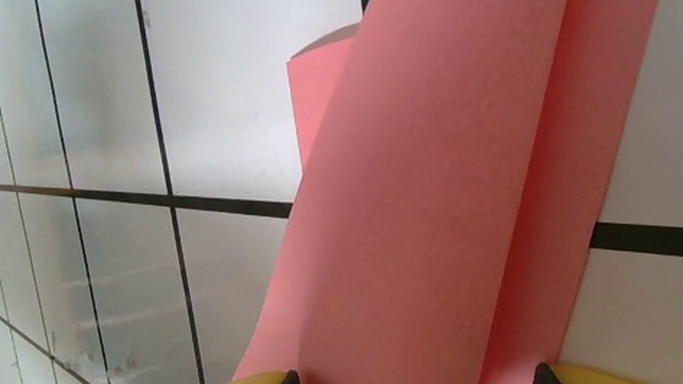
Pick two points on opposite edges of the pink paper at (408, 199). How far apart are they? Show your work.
Physical size: about 3.5 cm
Opposite edges: (303, 175), (513, 224)
Apparent size = sqrt((513 - 303)^2 + (224 - 175)^2) = 216 px
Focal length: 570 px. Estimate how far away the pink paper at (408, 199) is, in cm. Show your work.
Distance from the camera = focal length * physical size / apparent size = 570 * 3.5 / 216 = 9.2 cm
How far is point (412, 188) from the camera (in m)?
0.084
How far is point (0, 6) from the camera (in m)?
0.275
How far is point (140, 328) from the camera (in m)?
0.220
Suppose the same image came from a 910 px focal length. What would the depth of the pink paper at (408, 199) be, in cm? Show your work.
Distance from the camera = focal length * physical size / apparent size = 910 * 3.5 / 216 = 14.7 cm
